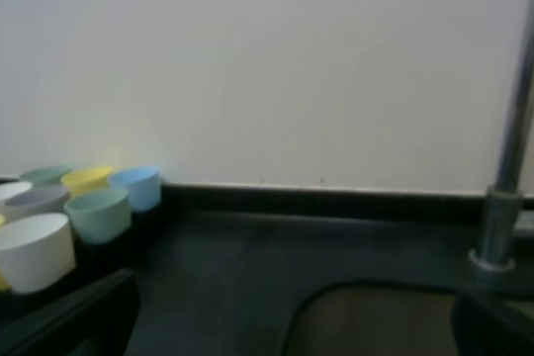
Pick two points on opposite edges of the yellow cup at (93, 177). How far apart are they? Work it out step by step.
Actual span ≈ 7.5 cm
Endpoints: (67, 186), (112, 171)
Apparent span = √((112 - 67)² + (186 - 171)²) = 47 px
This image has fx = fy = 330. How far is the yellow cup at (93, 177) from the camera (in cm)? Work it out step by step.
Distance = focal length × actual span / apparent span = 330 × 7.5 / 47 = 52.7 cm
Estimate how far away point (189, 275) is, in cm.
40.9
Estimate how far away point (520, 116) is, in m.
0.323
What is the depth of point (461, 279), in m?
0.369
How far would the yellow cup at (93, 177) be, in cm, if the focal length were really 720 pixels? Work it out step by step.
Distance = focal length × actual span / apparent span = 720 × 7.5 / 47 = 114.9 cm
